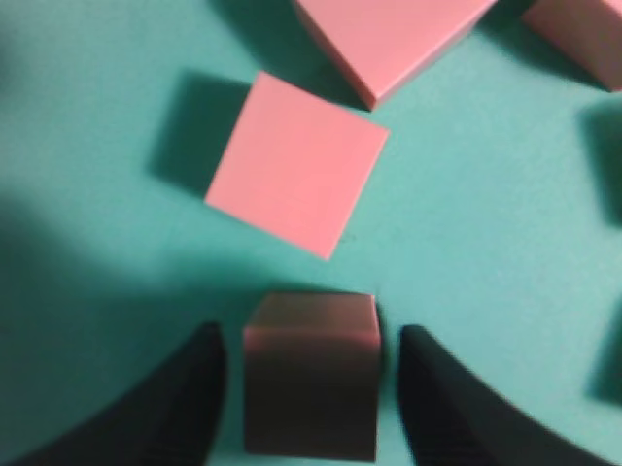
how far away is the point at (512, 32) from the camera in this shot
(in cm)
12.2
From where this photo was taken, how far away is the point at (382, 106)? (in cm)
12.6
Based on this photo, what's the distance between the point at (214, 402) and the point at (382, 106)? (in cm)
8.4
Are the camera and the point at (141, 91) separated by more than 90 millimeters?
Yep
